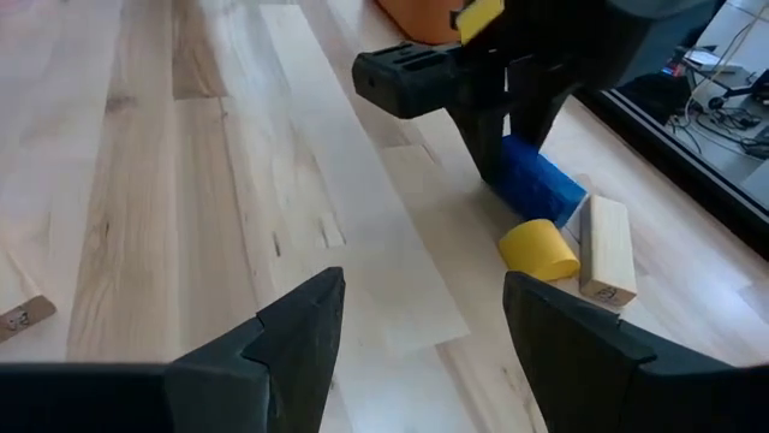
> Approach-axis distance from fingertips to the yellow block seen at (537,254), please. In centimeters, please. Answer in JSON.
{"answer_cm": 10.0}
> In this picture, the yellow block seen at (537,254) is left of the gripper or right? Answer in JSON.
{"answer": "right"}
